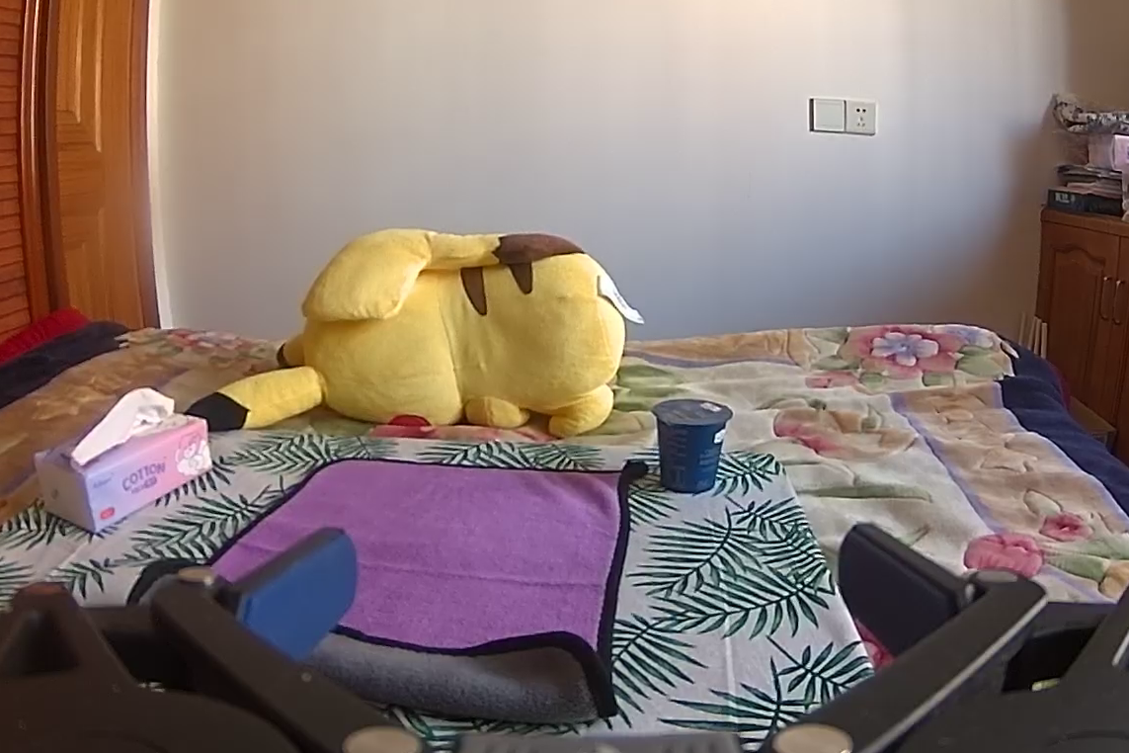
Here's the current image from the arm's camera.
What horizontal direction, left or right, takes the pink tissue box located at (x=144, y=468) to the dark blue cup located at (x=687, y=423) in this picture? right
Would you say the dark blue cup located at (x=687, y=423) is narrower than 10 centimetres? yes
